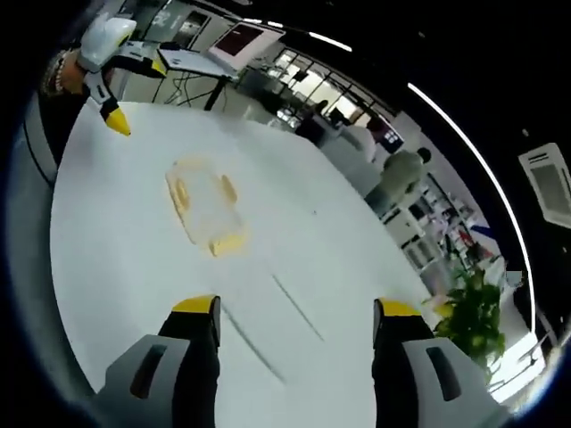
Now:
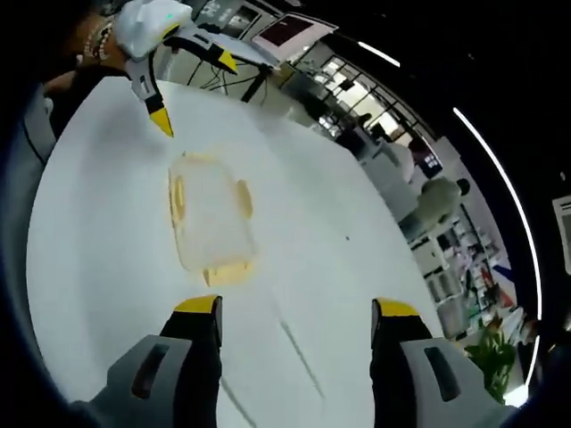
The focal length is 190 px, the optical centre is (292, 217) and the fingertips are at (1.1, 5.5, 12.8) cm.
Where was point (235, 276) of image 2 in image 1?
[234, 246]
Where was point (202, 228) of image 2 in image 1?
[202, 214]
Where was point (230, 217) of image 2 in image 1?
[220, 204]
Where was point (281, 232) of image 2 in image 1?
[261, 212]
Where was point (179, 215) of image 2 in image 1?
[184, 205]
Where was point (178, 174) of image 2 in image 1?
[177, 177]
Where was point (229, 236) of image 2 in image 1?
[223, 218]
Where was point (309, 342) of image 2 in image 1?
[299, 293]
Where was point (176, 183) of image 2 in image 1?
[176, 183]
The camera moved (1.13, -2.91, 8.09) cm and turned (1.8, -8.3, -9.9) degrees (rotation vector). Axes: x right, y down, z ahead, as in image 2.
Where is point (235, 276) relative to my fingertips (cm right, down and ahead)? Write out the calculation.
In image 1: (234, 246)
Lens distortion: too large to triangulate
Depth ≈ 21.3 cm
Right of the camera ≈ -6.9 cm
Down from the camera ≈ 7.2 cm
Offset = (right, down, depth) - fingertips = (-6.9, 7.2, 21.3) - (1.1, 5.5, 12.8) = (-8.0, 1.7, 8.5) cm
Is that point where the fingertips would close? no
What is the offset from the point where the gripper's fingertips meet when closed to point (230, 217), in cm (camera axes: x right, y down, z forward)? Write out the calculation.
In image 1: (220, 204)
Lens distortion: too large to triangulate
Depth ≈ 25.7 cm
Right of the camera ≈ -8.7 cm
Down from the camera ≈ 0.0 cm
Offset = (right, down, depth) - fingertips = (-8.7, 0.0, 25.7) - (1.1, 5.5, 12.8) = (-9.8, -5.5, 12.9) cm
Is that point where the fingertips would close? no
